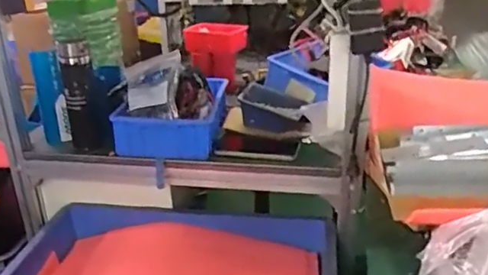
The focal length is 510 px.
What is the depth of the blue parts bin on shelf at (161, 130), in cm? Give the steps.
Endpoints: (109, 117), (225, 117)
Real span ≈ 25.5 cm
Span in pixels = 225 - 109 = 116 px
Distance from the camera = focal length × real span / span in pixels = 510 × 25.5 / 116 = 112.1 cm
